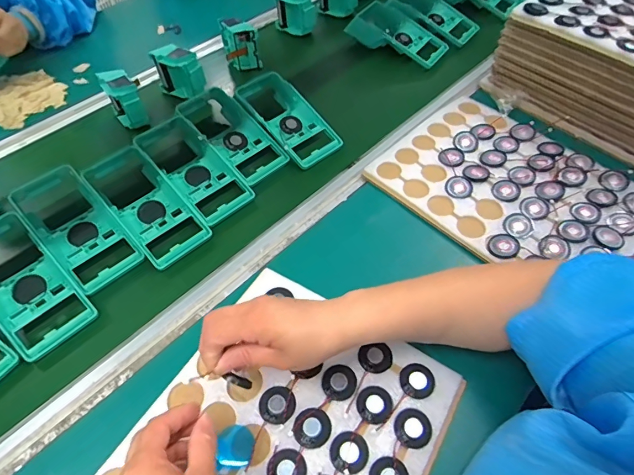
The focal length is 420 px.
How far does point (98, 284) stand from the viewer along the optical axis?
1.628 ft

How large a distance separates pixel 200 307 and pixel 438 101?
1.613 ft

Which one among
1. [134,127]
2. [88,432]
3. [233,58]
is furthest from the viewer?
[233,58]

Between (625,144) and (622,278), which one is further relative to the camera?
(625,144)

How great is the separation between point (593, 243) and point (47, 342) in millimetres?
629

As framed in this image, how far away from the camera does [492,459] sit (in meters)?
0.30

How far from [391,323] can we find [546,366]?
5.15 inches

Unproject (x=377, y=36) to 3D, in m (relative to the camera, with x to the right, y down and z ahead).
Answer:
(0.116, -0.384, 0.797)

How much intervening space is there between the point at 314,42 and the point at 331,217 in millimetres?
496

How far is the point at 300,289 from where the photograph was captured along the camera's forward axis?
18.64 inches

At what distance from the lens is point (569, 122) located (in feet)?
2.08

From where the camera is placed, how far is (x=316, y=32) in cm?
87.9

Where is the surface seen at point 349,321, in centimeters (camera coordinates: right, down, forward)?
(2.7, 6.9, 34.1)

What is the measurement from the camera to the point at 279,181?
603 mm

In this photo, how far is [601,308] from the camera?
302 millimetres

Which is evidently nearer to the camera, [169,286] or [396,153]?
[169,286]

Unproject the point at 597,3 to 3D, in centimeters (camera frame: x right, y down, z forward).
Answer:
(41.7, -34.8, 61.0)

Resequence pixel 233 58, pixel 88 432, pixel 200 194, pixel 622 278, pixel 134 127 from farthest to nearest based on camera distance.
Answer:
1. pixel 233 58
2. pixel 134 127
3. pixel 200 194
4. pixel 88 432
5. pixel 622 278

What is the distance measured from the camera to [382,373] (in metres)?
0.41

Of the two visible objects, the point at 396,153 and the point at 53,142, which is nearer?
the point at 396,153

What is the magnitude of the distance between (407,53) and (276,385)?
0.64 m

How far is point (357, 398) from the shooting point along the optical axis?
399mm

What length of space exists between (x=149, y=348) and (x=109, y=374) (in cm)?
4.4
